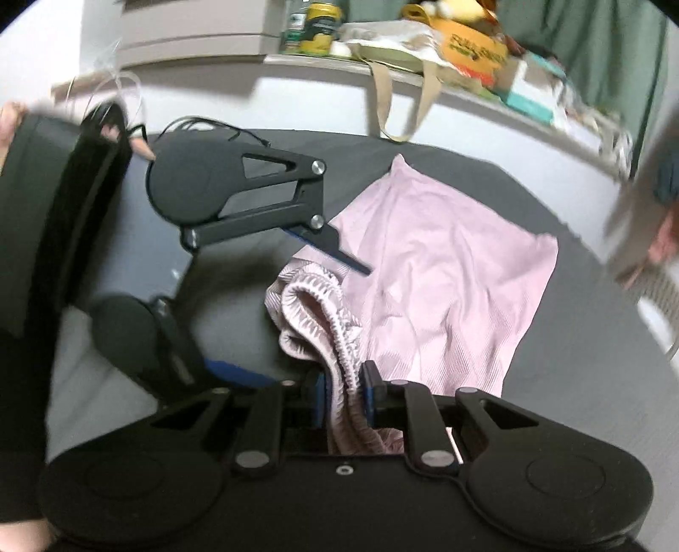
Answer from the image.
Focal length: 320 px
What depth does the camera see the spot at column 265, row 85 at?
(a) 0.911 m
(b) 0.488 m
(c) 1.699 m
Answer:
b
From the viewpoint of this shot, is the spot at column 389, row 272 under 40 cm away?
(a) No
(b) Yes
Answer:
b
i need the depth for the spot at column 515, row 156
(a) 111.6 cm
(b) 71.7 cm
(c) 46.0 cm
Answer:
b
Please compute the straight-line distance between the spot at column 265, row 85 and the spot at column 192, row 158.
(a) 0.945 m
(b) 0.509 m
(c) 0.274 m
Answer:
b
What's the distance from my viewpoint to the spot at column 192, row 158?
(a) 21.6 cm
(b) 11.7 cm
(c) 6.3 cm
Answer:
b
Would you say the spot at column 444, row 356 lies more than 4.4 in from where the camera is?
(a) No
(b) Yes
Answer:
b
